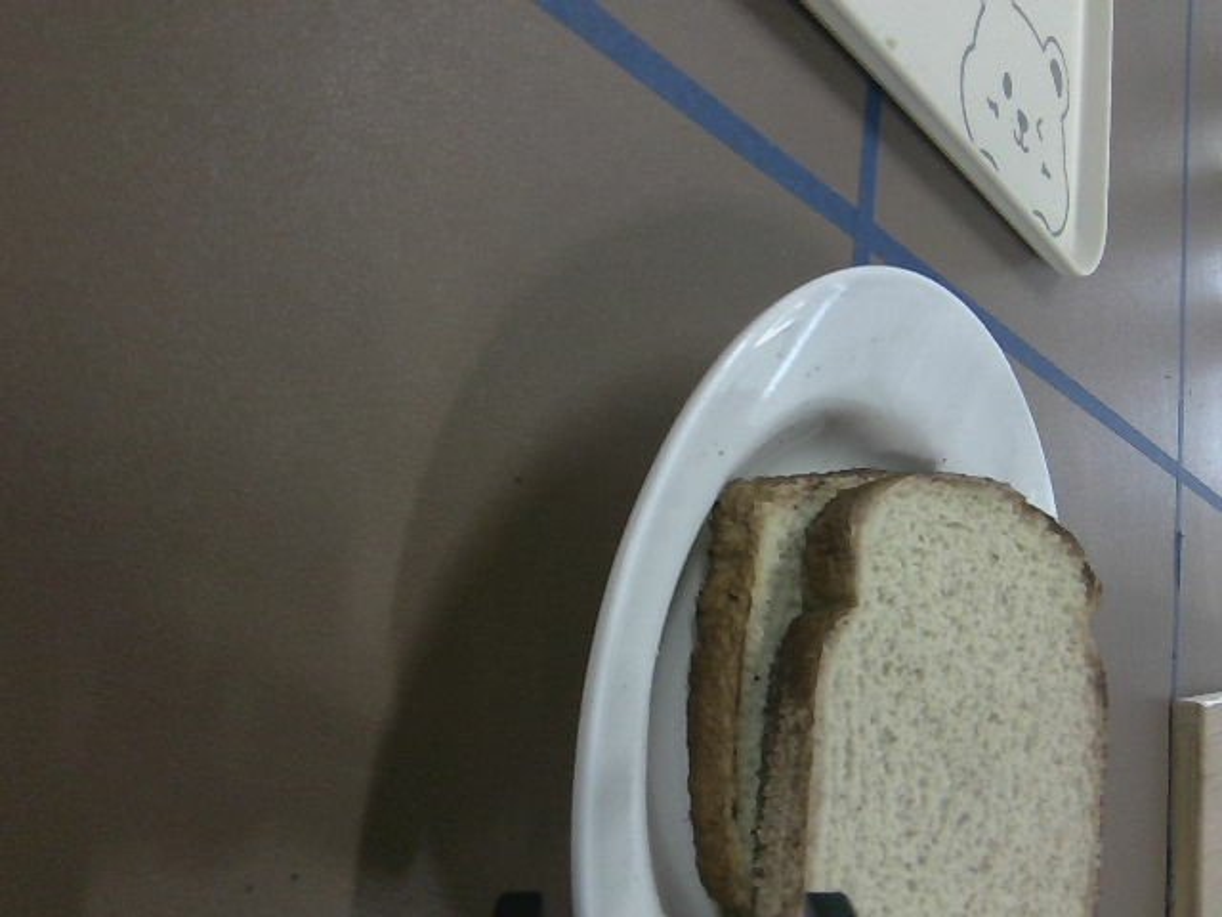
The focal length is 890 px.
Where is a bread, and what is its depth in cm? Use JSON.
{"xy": [749, 602], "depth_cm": 18.3}
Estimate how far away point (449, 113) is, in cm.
16.9
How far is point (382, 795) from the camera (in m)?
0.15
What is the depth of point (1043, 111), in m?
0.38
